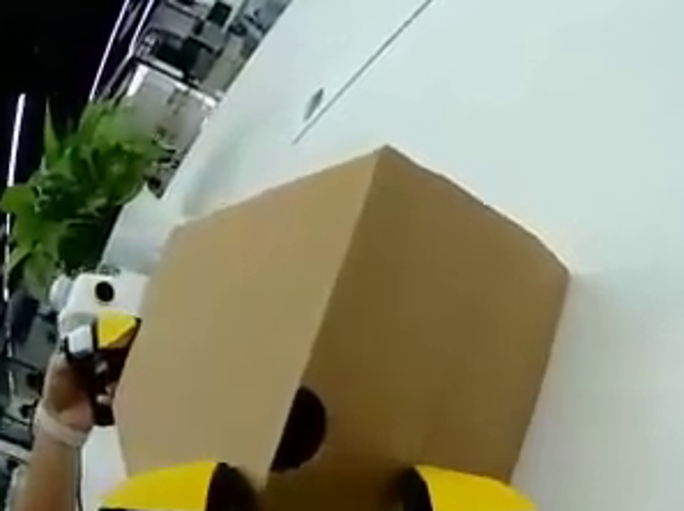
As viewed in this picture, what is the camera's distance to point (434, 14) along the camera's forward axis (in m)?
0.386

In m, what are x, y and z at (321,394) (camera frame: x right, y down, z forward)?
(-0.005, 0.033, 0.111)

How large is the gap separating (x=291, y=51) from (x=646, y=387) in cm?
75.8

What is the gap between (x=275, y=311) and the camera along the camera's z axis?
0.439 feet

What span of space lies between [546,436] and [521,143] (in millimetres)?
151

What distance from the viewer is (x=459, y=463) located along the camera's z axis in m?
0.135

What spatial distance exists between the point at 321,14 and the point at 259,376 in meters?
0.709

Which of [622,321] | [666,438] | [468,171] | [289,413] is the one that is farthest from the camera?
[468,171]

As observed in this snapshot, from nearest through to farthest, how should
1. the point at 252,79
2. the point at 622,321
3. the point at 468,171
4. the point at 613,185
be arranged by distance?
the point at 622,321 < the point at 613,185 < the point at 468,171 < the point at 252,79

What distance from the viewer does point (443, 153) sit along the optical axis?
305 mm

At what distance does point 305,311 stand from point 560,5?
0.848 feet

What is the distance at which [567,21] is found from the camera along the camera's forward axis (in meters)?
0.242

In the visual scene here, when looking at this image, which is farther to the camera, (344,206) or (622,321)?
(622,321)

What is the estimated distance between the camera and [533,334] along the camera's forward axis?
6.29 inches

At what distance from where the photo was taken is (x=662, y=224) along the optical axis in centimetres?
16.1

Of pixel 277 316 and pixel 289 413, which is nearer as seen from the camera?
pixel 289 413

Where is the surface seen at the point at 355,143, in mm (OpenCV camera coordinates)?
(13, -98, 418)

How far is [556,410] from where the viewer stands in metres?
0.172

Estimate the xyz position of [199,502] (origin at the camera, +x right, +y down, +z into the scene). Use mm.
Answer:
(-29, 53, 91)

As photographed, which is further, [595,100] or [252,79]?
[252,79]

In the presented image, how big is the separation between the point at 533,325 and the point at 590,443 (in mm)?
52

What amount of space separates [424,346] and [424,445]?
2.8 centimetres

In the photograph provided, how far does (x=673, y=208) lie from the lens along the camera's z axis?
158 mm
